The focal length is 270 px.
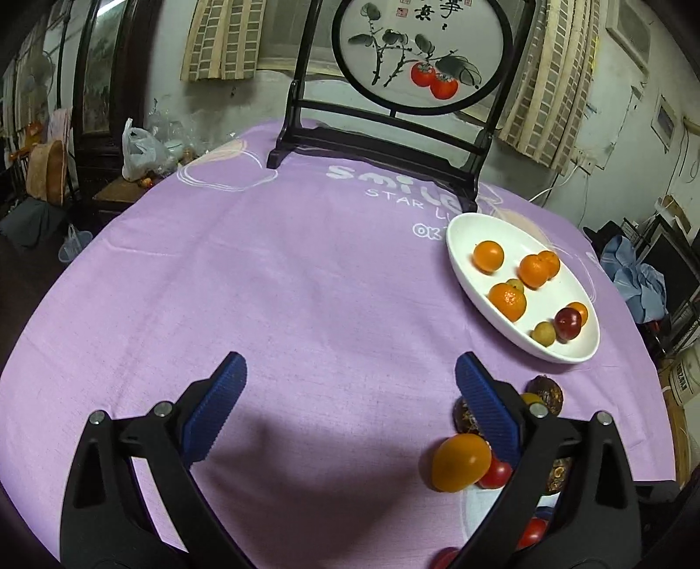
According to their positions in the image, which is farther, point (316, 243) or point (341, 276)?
point (316, 243)

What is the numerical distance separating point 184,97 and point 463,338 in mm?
1369

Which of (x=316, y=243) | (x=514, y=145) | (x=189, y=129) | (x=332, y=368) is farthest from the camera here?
(x=189, y=129)

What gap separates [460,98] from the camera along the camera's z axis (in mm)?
313

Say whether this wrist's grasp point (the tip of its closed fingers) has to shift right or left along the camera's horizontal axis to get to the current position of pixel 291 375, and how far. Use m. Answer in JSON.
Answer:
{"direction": "left", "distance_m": 0.038}

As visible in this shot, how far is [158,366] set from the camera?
0.139 m

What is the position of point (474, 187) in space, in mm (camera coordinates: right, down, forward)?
(206, -150, 397)

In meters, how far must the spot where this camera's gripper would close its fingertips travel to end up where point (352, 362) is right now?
0.057

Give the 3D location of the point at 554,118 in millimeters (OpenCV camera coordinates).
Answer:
(705, -548, 599)

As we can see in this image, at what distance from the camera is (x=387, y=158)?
432mm

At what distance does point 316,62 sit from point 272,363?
105.1 centimetres

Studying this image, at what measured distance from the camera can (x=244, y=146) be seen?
15.69 inches

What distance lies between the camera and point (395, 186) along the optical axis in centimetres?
40.2

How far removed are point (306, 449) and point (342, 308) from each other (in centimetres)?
11.3

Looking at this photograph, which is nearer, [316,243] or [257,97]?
[316,243]

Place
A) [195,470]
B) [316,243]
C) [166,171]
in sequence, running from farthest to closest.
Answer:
1. [166,171]
2. [316,243]
3. [195,470]

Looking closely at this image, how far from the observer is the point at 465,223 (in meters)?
0.327

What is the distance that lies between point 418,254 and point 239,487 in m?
0.274

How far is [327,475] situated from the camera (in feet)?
0.404

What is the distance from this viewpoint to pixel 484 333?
0.229m

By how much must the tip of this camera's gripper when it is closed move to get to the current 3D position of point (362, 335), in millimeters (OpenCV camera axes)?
(10, 8, 70)

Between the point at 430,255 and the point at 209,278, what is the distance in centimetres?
23.0

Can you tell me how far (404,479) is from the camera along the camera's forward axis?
0.420ft

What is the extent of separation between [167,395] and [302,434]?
89 millimetres

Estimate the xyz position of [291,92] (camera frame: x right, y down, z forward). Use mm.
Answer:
(-93, -296, 348)

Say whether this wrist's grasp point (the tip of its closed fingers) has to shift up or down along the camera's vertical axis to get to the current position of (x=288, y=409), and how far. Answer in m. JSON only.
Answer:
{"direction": "down", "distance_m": 0.046}
